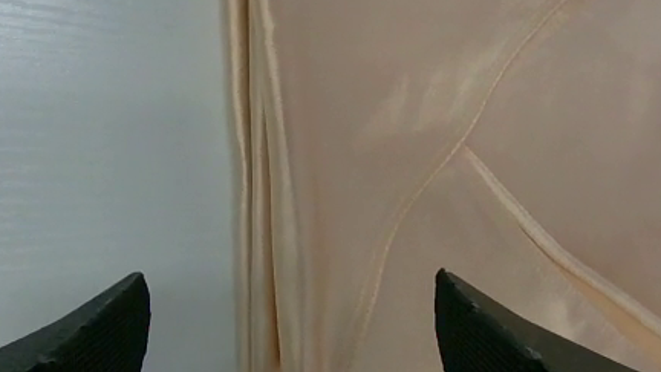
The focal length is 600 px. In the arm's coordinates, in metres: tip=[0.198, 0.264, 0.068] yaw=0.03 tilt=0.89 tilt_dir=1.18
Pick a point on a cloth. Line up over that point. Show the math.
Cloth: at (490, 84)
Going straight down, the gripper lands at: (210, 256)
Offset right in the picture ≈ 0.118 m
Offset up in the picture ≈ 0.062 m
Picture right, in the arm's axes = (cos(yaw), sin(yaw)) = (cos(0.03), sin(0.03)) = (1.000, 0.030)
Picture up, in the arm's axes = (-sin(yaw), cos(yaw)) = (-0.030, 1.000)
Move = offset right × picture right + offset up × picture up = 0.118 × (1.000, 0.030) + 0.062 × (-0.030, 1.000) = (0.116, 0.066) m
Target = tip + move = (0.198, 0.264) + (0.116, 0.066) = (0.314, 0.330) m
Length of the move = √(0.116² + 0.066²) = 0.133 m
Lined up before moving (within 0.02 m)? 0.133 ≥ 0.02, so no
